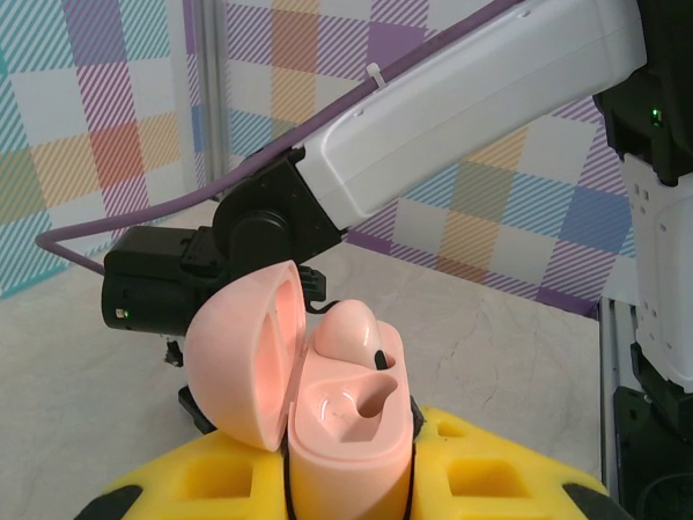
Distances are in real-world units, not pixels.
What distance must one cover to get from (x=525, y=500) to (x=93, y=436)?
464 millimetres

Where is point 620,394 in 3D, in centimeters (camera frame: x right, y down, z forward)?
(31.5, 15.4, 51.4)

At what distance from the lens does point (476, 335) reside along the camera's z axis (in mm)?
598

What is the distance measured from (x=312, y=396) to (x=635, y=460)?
481mm

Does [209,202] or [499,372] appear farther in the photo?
[209,202]

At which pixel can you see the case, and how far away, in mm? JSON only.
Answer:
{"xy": [345, 454], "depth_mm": 64}

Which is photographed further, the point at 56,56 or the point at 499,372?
the point at 56,56

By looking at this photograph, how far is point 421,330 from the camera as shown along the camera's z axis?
0.598 metres

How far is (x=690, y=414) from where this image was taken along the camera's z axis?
13.92 inches

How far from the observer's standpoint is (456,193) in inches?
29.36

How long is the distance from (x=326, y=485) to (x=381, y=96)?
0.211m

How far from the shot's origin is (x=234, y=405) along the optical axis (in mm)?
70

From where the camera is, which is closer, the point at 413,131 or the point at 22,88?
the point at 413,131

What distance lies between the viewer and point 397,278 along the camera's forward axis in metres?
0.702

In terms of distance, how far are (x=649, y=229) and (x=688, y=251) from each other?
26 mm

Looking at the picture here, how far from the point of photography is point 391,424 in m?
0.070

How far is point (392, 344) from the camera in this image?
0.095m

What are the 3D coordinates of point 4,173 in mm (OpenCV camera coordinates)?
(-431, -109, 568)
